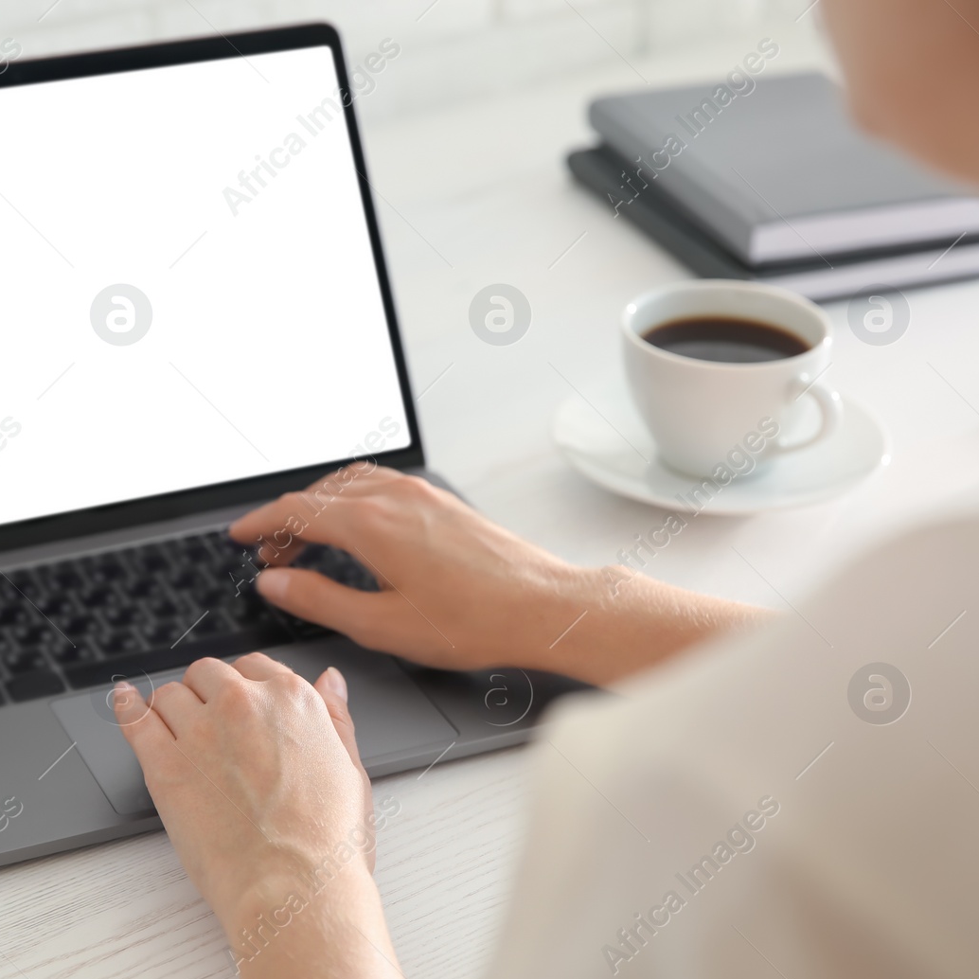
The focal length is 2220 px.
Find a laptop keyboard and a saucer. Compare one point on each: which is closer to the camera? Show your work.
Laptop keyboard: at (58, 628), depth ≈ 87.3 cm
Saucer: at (742, 491), depth ≈ 97.1 cm
Depths: 87.3 < 97.1
Answer: laptop keyboard
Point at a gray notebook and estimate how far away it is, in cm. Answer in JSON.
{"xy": [781, 171], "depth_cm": 117.4}
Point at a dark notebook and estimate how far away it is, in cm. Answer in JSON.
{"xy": [789, 272], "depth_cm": 113.2}
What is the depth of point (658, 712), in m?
0.557
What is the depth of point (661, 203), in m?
1.214
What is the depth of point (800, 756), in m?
0.545
